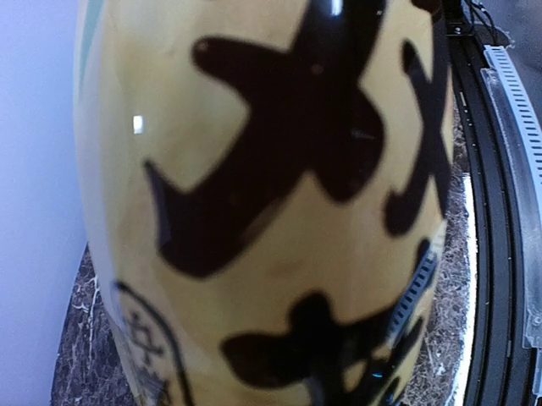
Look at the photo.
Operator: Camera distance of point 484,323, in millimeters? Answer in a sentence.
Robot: I'd estimate 224 mm.
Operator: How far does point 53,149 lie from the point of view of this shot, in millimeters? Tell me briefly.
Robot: Approximately 513 mm.
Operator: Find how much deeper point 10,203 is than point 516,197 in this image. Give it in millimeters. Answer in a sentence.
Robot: That's about 171 mm.
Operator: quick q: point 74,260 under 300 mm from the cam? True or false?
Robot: false
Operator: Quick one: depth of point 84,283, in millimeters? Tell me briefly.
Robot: 510 mm or so.
